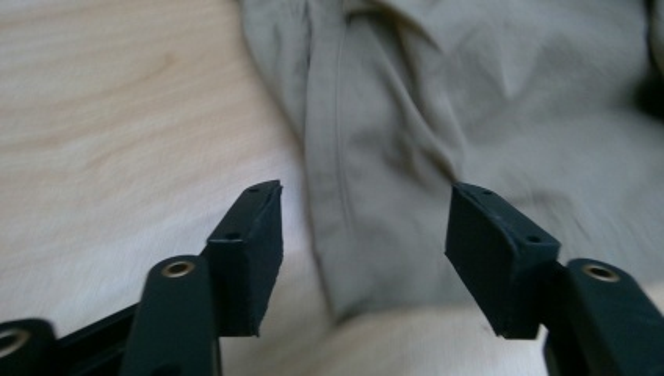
Tell me if the seamed hem at (345, 180) is beyond 26 cm from the camera. (yes/no) -> no
Say how much deeper the spot at pixel (64, 122) sits than the spot at pixel (30, 310). Answer in centimeters. Answer in a sentence. -> The camera's distance to the spot at pixel (64, 122) is greater than its distance to the spot at pixel (30, 310) by 3.1 cm.
Guess how far the spot at pixel (522, 343) is from the lens. Answer in centimeters. Answer in a sentence. -> The spot at pixel (522, 343) appears at a camera distance of 10.7 cm.
I need to know which of the spot at pixel (251, 204) and the spot at pixel (176, 16) is farther from the camera. Answer in a sentence. -> Of the spot at pixel (251, 204) and the spot at pixel (176, 16), the more distant from the viewpoint is the spot at pixel (176, 16).
dist the seamed hem at (345, 180) to the spot at pixel (469, 357)? Answer in centimeters. Answer in a sentence. -> Taking depth into account, the seamed hem at (345, 180) and the spot at pixel (469, 357) are 7.4 cm apart.
Quick one: depth of the spot at pixel (469, 357)? Answer in centimeters. Answer in a sentence. -> By my estimate, the spot at pixel (469, 357) is 11.5 cm from the camera.
Please tell me the depth of the spot at pixel (32, 270) as seen from the camera. Answer in centimeters. Answer in a sentence. -> The photo places the spot at pixel (32, 270) at a depth of 11.0 cm.
